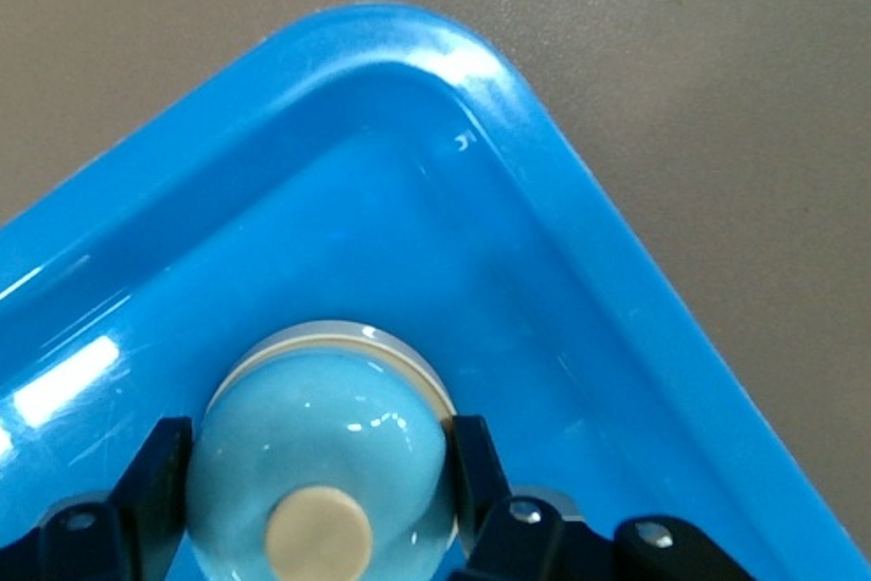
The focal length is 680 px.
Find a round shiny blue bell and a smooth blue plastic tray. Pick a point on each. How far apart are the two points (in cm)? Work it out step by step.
Round shiny blue bell: at (314, 465), depth ≈ 12.7 cm
Smooth blue plastic tray: at (535, 150), depth ≈ 14.3 cm
Difference in the image plane ≈ 7.5 cm
Depth difference = 14.3 - 12.7 = 1.6 cm
Straight-line distance = √(difference in the image plane² + depth difference²) = √(7.5² + 1.6²) = 7.7 cm
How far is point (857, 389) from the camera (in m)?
0.173
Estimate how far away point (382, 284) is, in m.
0.167
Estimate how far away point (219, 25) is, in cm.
17.3
